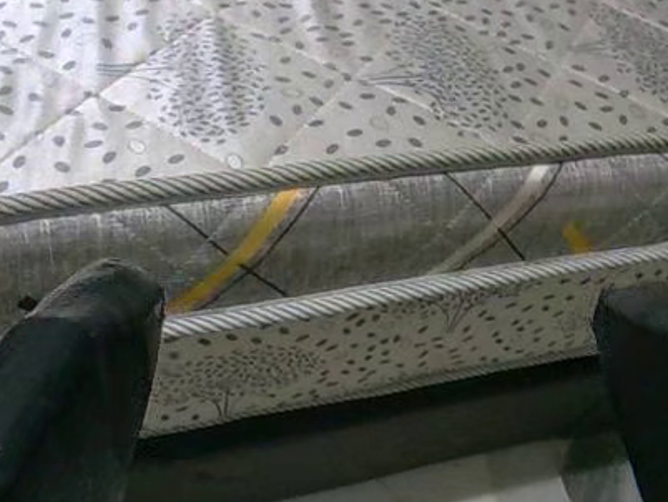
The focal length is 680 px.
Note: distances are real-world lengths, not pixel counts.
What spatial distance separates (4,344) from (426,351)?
40.8 centimetres

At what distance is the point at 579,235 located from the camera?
41.3 centimetres

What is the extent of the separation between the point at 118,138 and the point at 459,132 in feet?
0.612

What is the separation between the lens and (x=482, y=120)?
0.399 m

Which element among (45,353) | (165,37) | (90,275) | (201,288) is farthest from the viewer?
(165,37)

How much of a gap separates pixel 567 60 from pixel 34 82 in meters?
0.331

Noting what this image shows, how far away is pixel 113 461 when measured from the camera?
8.0 centimetres

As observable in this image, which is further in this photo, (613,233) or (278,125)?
(613,233)

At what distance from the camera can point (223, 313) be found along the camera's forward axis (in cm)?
35.2

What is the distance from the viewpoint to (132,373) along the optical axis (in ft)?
0.270

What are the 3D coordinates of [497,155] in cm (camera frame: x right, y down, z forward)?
(9.0, -5.3, 37.7)

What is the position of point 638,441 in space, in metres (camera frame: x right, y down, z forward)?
(0.040, 0.025, 0.090)

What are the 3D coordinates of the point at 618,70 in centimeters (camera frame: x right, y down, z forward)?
(19.1, -12.1, 45.9)

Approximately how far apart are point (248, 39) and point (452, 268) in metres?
0.183

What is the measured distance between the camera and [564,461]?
75.8 centimetres

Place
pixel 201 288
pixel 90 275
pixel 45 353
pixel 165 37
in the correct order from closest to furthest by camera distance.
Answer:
pixel 45 353
pixel 90 275
pixel 201 288
pixel 165 37

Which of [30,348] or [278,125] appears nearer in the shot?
[30,348]

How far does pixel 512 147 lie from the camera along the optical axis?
38.8 centimetres

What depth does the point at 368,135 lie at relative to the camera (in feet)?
1.224

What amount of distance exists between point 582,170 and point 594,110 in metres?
0.055

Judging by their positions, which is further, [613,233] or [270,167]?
[613,233]

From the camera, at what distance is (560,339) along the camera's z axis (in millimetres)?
512

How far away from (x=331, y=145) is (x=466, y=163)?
0.074 meters
